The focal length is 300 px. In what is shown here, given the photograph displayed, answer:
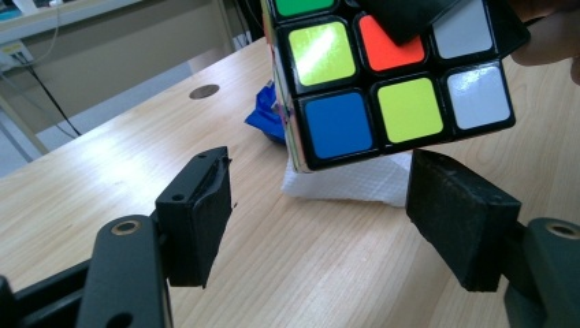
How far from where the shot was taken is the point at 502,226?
7.0 centimetres

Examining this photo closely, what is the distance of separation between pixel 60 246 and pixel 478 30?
33.0cm

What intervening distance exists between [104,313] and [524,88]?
40.7cm

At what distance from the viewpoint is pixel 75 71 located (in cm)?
130.9

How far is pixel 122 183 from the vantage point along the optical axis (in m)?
0.316

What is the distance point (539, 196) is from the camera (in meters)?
0.212

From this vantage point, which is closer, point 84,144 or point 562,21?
point 562,21

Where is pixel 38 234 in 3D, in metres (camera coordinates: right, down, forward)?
(-0.236, 0.066, 0.277)

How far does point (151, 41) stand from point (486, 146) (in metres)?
1.635

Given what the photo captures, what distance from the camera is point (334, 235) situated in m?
0.218

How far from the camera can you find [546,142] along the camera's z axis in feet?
0.824

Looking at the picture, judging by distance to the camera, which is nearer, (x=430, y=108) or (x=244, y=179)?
(x=430, y=108)

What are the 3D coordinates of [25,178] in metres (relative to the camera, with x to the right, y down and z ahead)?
(-0.325, 0.018, 0.362)

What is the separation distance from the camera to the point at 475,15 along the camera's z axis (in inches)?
3.48

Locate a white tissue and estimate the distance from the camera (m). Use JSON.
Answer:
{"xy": [349, 183], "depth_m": 0.232}

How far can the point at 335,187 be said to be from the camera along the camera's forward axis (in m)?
0.236

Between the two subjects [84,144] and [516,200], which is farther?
[84,144]

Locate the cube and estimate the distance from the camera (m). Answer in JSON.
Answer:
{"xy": [382, 88], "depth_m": 0.091}

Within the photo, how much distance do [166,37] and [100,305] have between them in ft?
5.783
